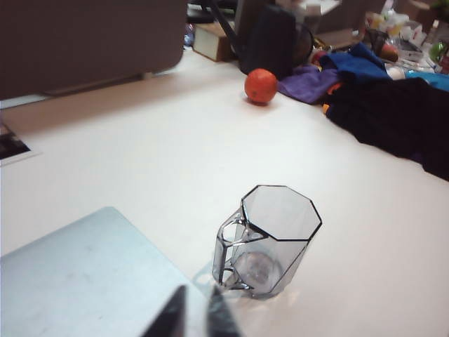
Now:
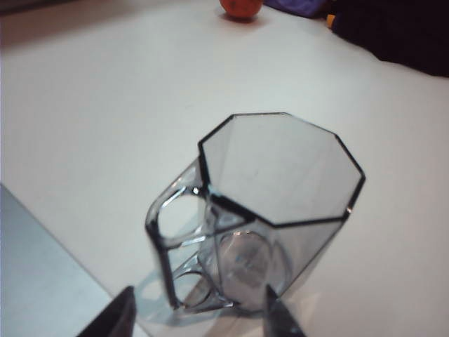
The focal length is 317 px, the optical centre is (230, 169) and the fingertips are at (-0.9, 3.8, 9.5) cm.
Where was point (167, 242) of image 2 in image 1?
[227, 243]
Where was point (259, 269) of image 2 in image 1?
[264, 273]
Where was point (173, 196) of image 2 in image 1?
[230, 223]
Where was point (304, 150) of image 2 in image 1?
[294, 206]
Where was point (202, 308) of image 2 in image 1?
[233, 287]
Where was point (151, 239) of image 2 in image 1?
[220, 241]
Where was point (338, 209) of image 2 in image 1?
[307, 236]
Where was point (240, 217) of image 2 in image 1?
[262, 235]
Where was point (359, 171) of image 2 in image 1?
[320, 220]
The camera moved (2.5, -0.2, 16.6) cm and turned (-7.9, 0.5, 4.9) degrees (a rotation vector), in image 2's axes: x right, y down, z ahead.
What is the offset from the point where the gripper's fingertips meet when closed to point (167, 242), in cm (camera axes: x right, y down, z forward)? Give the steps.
Same point in image 1: (227, 243)
Lens distortion: small
Without the rotation = (227, 243) rotated by (7.9, -0.5, -4.9) degrees = (229, 198)
Parallax in x = 229 - 167 = 62 px
Pixels from centre = 229 - 230 = -1 px
Depth = (focal length * move right - pixels from centre * move ahead) / parallax = (317 * 2.5 - (-1) * 16.6) / 62 = (792.5 - (-16.6)) / 62 = 809.1 / 62 = 13.1 cm
Right of the camera = (x - centre x) * depth / focal length = (167 - 230) * 13.1 / 317 = -2.6 cm
Down from the camera = (y - centre y) * depth / focal length = (242 - 169) * 13.1 / 317 = 3.0 cm
From the fingertips = (right, down, depth) - fingertips = (-2.6, 3.0, 13.1) - (-0.9, 3.8, 9.5) = (-1.7, -0.8, 3.6) cm
Between the fingers? no
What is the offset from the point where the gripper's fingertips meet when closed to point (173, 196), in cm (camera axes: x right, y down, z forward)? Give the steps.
Same point in image 1: (230, 223)
Lens distortion: small
Without the rotation = (230, 223) rotated by (7.9, -0.5, -4.9) degrees = (230, 179)
Parallax in x = 230 - 173 = 57 px
Pixels from centre = 230 - 230 = 0 px
Depth = (focal length * move right - pixels from centre * move ahead) / parallax = (317 * 2.5 - 0 * 16.6) / 57 = (792.5 - 0) / 57 = 792.5 / 57 = 13.9 cm
Right of the camera = (x - centre x) * depth / focal length = (173 - 230) * 13.9 / 317 = -2.5 cm
Down from the camera = (y - centre y) * depth / focal length = (196 - 169) * 13.9 / 317 = 1.2 cm
From the fingertips = (right, down, depth) - fingertips = (-2.5, 1.2, 13.9) - (-0.9, 3.8, 9.5) = (-1.6, -2.6, 4.4) cm
Between the fingers? no
